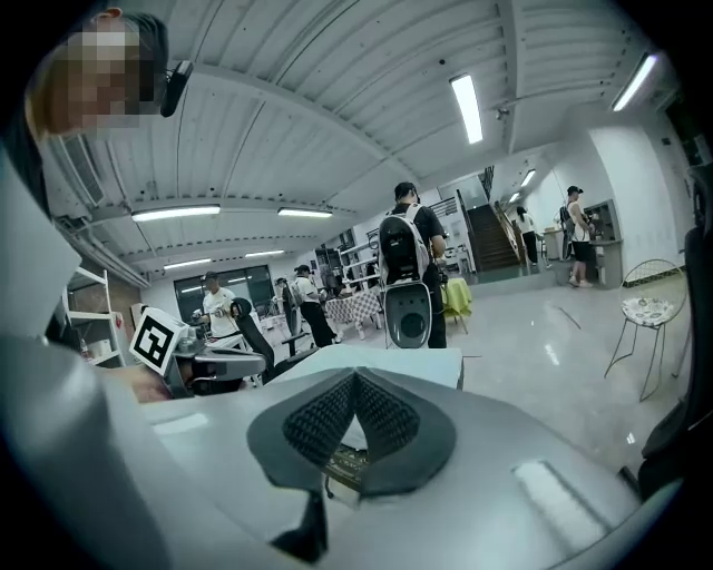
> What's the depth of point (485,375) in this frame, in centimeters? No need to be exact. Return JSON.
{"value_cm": 115}
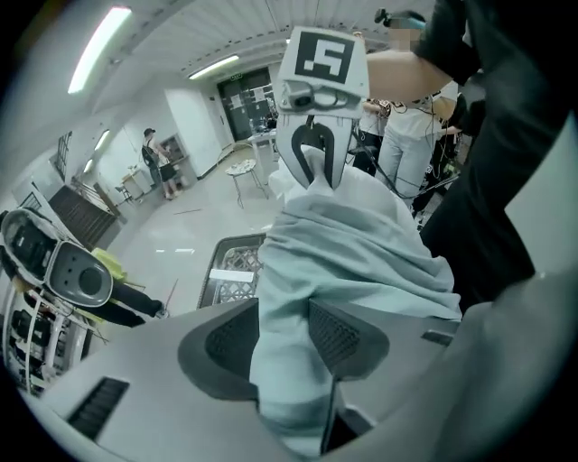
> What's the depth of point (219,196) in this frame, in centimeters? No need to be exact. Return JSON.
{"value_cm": 217}
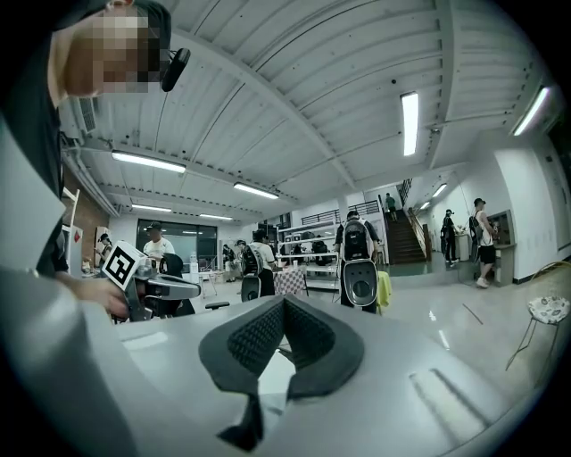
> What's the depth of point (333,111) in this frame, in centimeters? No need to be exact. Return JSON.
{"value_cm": 138}
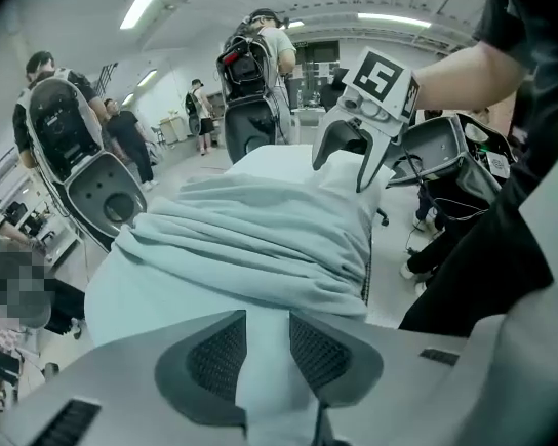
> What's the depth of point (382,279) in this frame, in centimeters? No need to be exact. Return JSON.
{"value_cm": 91}
